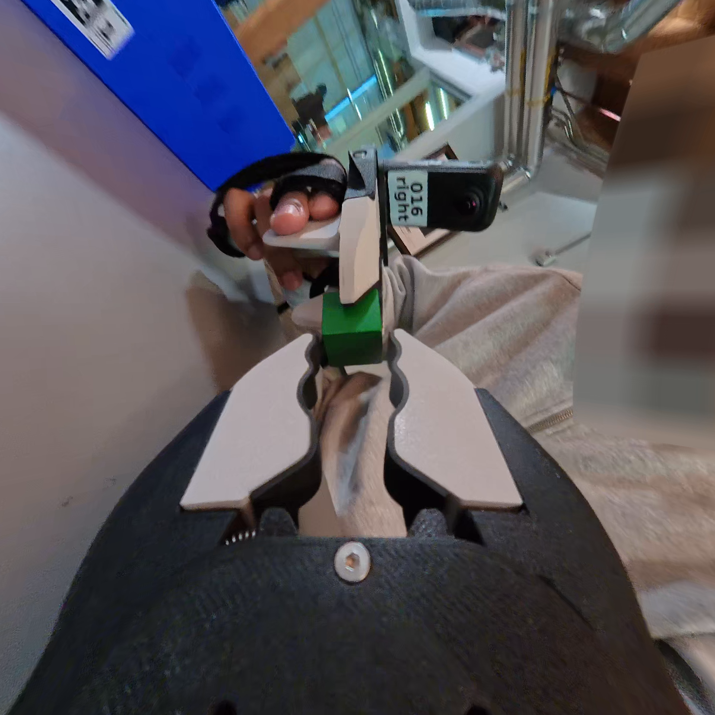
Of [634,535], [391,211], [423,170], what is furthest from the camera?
[634,535]

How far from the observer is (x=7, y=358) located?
0.090 meters

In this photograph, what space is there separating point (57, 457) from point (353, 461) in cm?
25.4

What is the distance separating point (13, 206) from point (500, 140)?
12.724 feet

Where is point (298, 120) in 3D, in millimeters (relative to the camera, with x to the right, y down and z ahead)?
(-808, -3239, 4106)

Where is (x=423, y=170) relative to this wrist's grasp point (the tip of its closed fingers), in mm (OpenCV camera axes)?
(48, -122, 67)

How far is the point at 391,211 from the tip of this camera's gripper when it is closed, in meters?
0.147

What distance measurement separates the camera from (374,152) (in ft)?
0.534

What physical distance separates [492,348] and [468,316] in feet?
0.205

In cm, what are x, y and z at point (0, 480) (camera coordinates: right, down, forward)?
(-9.0, 3.1, 7.6)

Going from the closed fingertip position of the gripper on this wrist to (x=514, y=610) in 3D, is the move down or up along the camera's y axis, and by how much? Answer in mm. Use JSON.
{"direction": "down", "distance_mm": 47}

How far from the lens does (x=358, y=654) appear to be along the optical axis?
0.041m

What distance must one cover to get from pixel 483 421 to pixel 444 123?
3.567 m

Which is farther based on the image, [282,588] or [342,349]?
[342,349]

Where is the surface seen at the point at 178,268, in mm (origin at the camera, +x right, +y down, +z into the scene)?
(-115, -57, 192)

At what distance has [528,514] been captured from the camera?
6.1cm

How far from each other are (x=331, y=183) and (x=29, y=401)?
0.152 meters

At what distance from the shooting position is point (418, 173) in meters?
0.214

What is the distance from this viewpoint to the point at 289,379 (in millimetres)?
97

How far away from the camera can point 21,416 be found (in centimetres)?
8.6

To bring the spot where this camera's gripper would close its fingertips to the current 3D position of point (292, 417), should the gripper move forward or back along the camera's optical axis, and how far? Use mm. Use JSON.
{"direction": "back", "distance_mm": 61}

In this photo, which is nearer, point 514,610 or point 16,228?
point 514,610

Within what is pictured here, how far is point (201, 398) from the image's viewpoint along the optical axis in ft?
0.497

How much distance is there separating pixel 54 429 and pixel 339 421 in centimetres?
27.6

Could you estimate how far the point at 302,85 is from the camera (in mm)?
4819

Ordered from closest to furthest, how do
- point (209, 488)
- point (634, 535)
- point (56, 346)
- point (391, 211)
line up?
1. point (209, 488)
2. point (56, 346)
3. point (391, 211)
4. point (634, 535)

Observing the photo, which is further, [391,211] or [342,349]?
[391,211]
